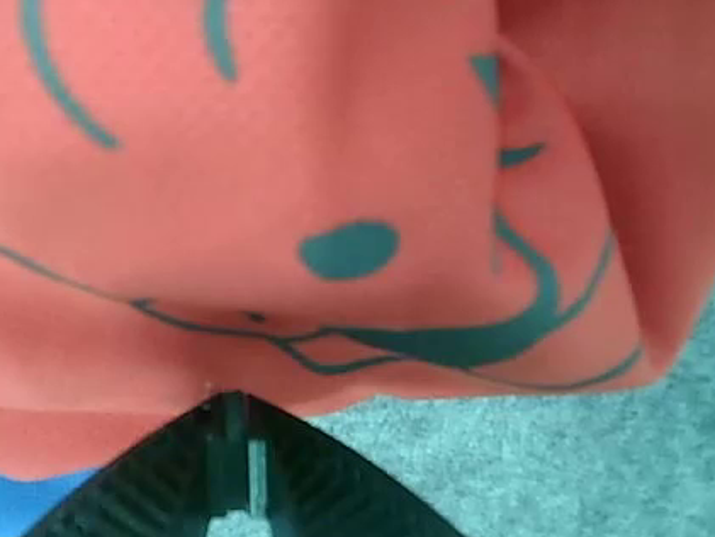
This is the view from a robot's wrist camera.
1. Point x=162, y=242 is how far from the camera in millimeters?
77
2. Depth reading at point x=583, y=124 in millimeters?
121
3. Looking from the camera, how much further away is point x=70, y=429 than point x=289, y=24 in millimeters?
64
